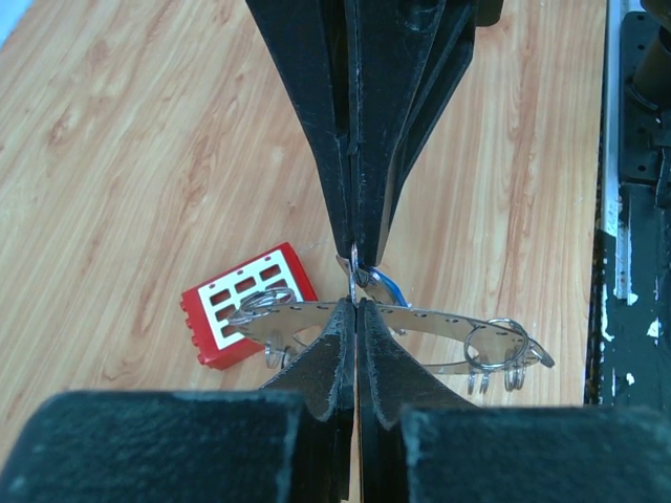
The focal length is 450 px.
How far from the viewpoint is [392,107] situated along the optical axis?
0.105m

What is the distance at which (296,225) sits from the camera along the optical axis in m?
0.414

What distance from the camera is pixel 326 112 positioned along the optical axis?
0.362 ft

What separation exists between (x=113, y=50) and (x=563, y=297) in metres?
0.562

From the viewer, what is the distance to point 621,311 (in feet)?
1.097

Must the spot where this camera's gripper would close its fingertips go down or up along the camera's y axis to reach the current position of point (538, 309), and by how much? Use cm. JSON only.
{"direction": "down", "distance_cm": 2.7}

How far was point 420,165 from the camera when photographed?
418 mm

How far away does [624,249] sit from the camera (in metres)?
0.354

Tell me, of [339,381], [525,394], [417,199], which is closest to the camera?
[339,381]

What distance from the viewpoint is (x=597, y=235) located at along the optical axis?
36.6 centimetres

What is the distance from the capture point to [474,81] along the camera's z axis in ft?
1.466

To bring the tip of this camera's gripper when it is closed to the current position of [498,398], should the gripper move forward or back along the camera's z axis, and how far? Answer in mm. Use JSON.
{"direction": "forward", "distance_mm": 177}

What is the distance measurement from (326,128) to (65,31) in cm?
62.6

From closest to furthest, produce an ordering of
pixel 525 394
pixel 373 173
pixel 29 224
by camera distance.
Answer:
1. pixel 373 173
2. pixel 525 394
3. pixel 29 224

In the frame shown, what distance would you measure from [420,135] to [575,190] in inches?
11.65

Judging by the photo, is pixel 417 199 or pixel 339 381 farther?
pixel 417 199

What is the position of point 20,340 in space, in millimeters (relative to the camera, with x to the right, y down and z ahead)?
(-280, 79, 416)

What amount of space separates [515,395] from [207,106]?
0.410m

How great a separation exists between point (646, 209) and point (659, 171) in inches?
1.41

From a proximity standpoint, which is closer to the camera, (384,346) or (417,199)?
(384,346)

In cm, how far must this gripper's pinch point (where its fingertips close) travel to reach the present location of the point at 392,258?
24.0

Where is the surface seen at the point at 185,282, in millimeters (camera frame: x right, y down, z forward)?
(-133, 28, 410)

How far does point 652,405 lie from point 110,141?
0.550 metres

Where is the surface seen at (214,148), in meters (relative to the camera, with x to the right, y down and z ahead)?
(-0.122, -0.105, 0.467)

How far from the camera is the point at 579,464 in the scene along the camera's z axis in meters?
0.031

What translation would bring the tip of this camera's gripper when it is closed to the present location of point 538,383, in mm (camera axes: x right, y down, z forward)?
(143, 79, 176)

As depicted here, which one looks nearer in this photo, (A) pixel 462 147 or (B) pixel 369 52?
(B) pixel 369 52
